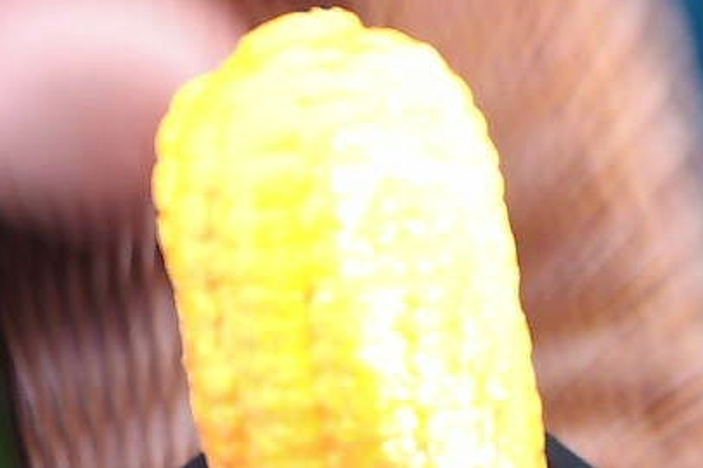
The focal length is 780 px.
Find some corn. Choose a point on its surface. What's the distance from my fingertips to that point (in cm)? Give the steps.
Where the fingertips would meet: at (393, 451), depth ≈ 12.3 cm
Corn: at (336, 236), depth ≈ 8.4 cm
Ahead = object depth - fingertip depth = 8.4 - 12.3 = -3.9 cm
Right of the fingertips ≈ -0.6 cm
Down from the fingertips ≈ -3.2 cm
Distance = √(ahead² + right² + down²) = √((-3.9)² + (-0.6)² + (-3.2)²) = 5.1 cm
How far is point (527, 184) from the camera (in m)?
0.164
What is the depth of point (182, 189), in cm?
9.1
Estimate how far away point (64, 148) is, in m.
0.154
